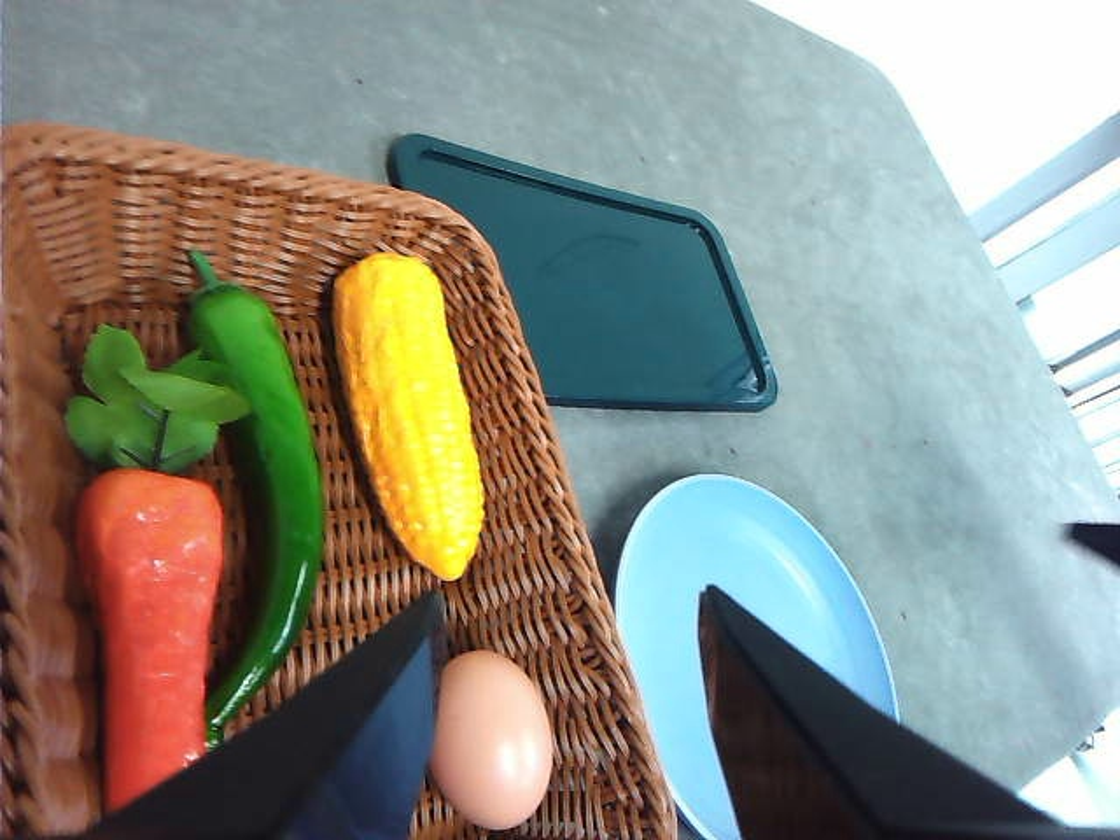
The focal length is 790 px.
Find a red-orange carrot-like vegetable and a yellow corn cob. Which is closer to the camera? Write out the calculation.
Red-orange carrot-like vegetable: pixel (151, 613), depth ≈ 23.2 cm
Yellow corn cob: pixel (412, 412), depth ≈ 30.7 cm
Compare the depths: 23.2 < 30.7
Closer to the camera: red-orange carrot-like vegetable
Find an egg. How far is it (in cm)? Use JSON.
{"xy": [492, 741], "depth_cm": 27.2}
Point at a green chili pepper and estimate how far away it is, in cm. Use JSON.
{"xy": [272, 475], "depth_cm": 27.9}
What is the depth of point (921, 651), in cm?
54.0
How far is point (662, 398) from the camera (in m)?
0.48
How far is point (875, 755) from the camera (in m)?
0.08
